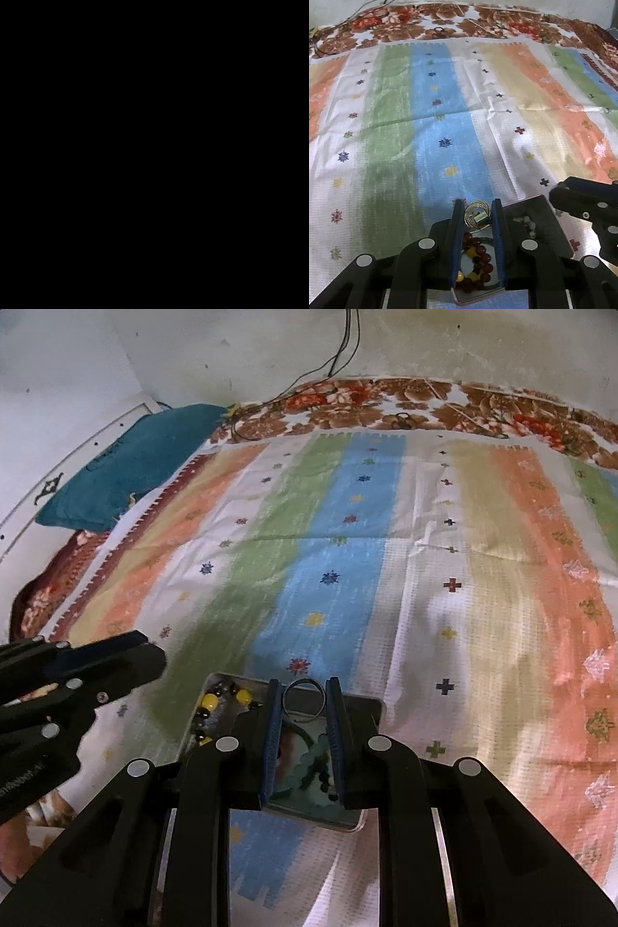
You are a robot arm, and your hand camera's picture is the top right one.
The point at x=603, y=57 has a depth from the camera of 76.6 centimetres.
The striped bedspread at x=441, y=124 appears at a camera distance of 38.2 centimetres.
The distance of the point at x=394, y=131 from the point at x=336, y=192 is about 15.7 centimetres.
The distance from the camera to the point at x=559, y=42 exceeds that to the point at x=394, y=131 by 37.1 centimetres.
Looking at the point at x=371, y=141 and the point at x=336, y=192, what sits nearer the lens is the point at x=336, y=192.
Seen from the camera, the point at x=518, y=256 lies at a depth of 7.0 centimetres.
